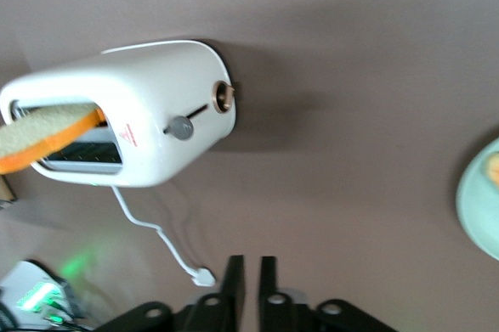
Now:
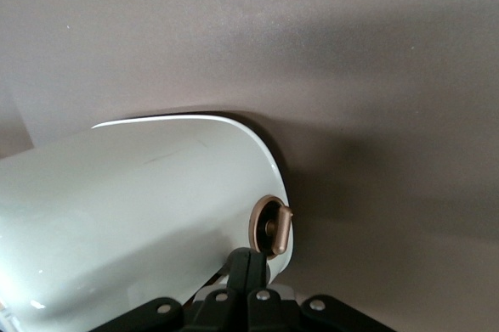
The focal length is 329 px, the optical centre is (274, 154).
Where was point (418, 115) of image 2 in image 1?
[292, 36]
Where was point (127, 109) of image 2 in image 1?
[125, 40]
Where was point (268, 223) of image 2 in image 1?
[220, 96]
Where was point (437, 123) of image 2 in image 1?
[300, 40]
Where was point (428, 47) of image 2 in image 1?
[294, 3]
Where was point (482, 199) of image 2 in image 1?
[322, 77]
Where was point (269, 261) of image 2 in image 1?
[222, 115]
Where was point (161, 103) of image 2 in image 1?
[150, 35]
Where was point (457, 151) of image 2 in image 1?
[310, 54]
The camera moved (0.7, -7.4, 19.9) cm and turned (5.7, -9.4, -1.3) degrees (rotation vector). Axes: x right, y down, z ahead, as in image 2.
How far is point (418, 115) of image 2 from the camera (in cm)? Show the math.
Match in image 1: (292, 36)
Lens distortion: small
Without the rotation = (292, 36) rotated by (-5.7, 9.4, 1.3) degrees = (348, 71)
Shift in x = 348 - 418 = -70 px
Pixels from centre = 348 - 274 = 74 px
Depth = (focal length · move right - pixels from centre · move ahead) / shift = (329 · 0.7 - 74 · 19.9) / (-70) = (230.3 - 1472.6) / (-70) = -1242.3 / (-70) = 17.7 cm
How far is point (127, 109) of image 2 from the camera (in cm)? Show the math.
Match in image 1: (125, 40)
Lens distortion: small
Without the rotation = (125, 40) rotated by (-5.7, 9.4, 1.3) degrees = (191, 78)
Shift in x = 191 - 127 = 64 px
Pixels from centre = 191 - 274 = -83 px
Depth = (focal length · move right - pixels from centre · move ahead) / shift = (329 · 0.7 - (-83) · 19.9) / 64 = (230.3 - (-1651.7)) / 64 = 1882 / 64 = 29.4 cm
